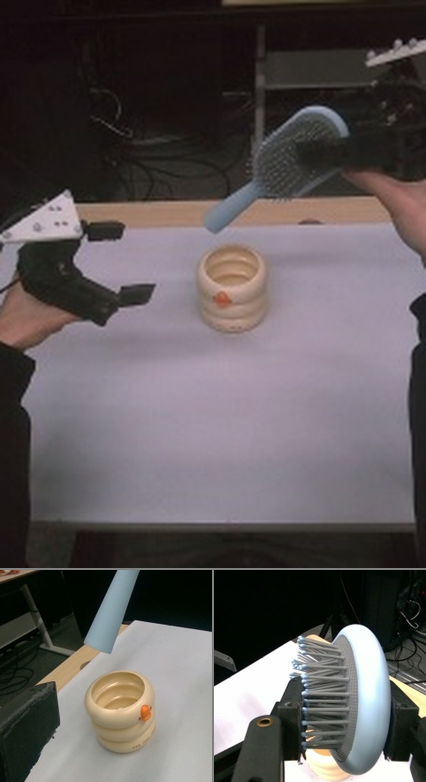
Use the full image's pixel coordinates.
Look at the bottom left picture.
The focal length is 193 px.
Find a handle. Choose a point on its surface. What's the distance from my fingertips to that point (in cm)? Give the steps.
Where the fingertips would meet: at (151, 688), depth ~ 11.4 cm
Handle: at (110, 610), depth ~ 19.0 cm
Ahead = object depth - fingertip depth = 19.0 - 11.4 = 7.6 cm
Right of the fingertips ~ -3.4 cm
Down from the fingertips ~ -7.3 cm
Total distance = sqrt(ahead**2 + right**2 + down**2) = sqrt(7.6**2 + (-3.4)**2 + (-7.3)**2) = 11.1 cm
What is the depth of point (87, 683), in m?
0.444
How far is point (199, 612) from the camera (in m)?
0.757
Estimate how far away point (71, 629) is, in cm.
222.8
